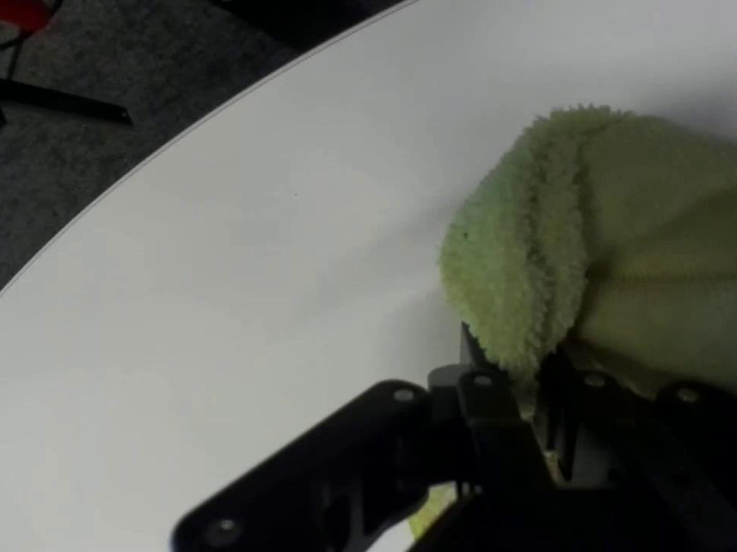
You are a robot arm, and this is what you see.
A string stretched from point (507, 297) to point (641, 64) would measure 97mm.
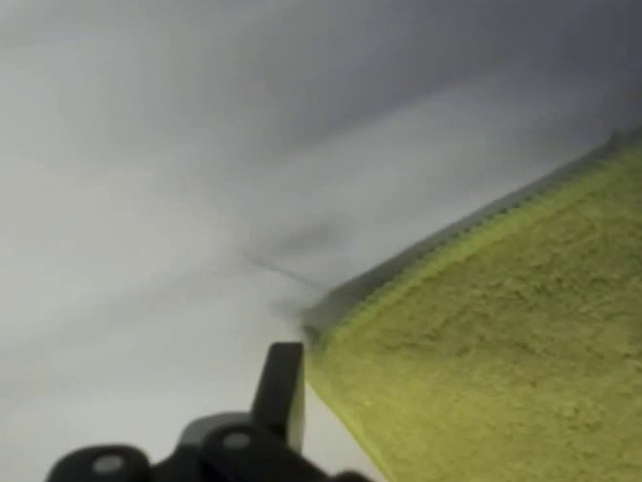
A string stretched from point (95, 321) to point (251, 196) would measure 68mm.
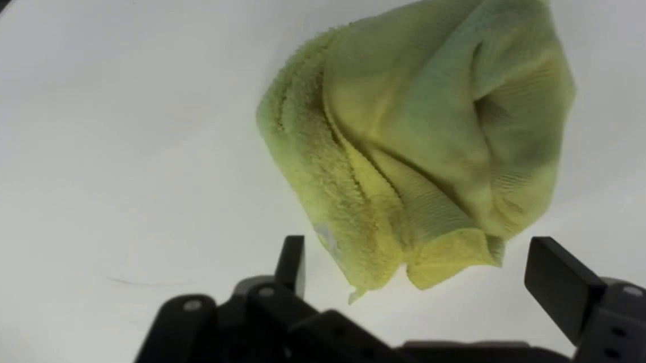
A string stretched from point (206, 250) to point (138, 333) would measure 95mm.
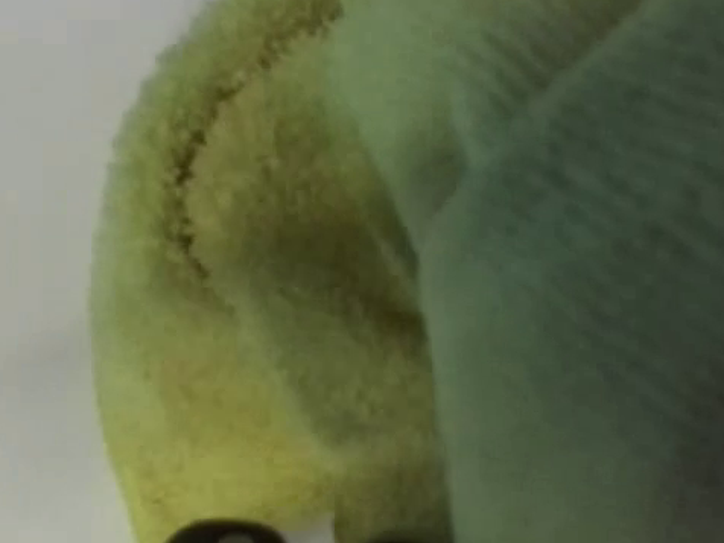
A string stretched from point (688, 520) to point (698, 85) would measure 36mm.
